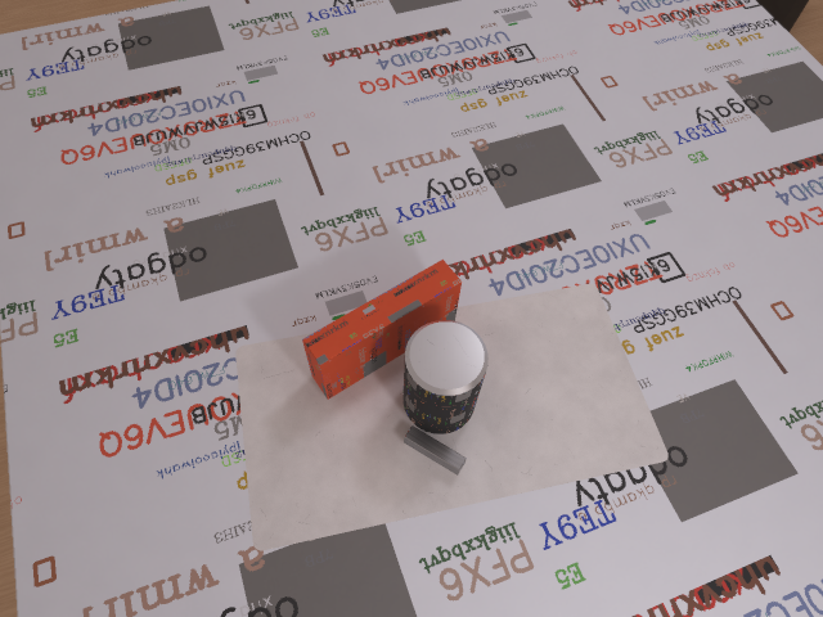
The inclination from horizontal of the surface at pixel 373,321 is 0 deg.
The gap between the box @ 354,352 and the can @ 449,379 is 0.03 m.
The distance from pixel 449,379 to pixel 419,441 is 0.10 m.
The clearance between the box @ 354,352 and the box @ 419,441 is 0.08 m.
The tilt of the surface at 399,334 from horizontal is 90 deg.
